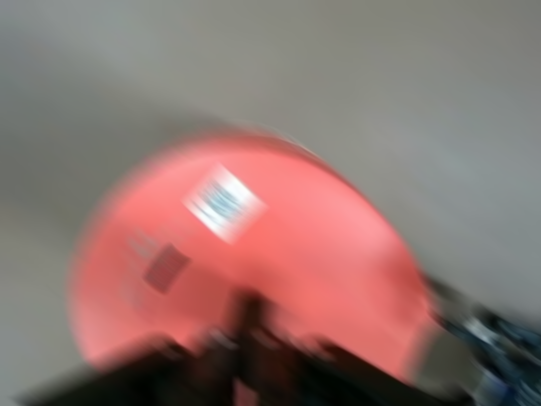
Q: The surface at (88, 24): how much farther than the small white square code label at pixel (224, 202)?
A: approximately 0.145 m
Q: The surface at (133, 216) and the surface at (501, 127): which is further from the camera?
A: the surface at (501, 127)
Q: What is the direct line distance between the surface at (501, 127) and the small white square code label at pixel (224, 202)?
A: approximately 0.325 m
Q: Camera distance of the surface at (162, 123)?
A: approximately 0.313 m
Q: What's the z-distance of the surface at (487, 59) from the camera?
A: approximately 0.315 m
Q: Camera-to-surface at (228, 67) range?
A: approximately 0.305 m
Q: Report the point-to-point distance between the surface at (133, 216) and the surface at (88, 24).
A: approximately 0.243 m
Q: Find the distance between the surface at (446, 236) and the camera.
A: approximately 0.356 m
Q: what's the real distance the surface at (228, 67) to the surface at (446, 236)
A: approximately 0.286 m
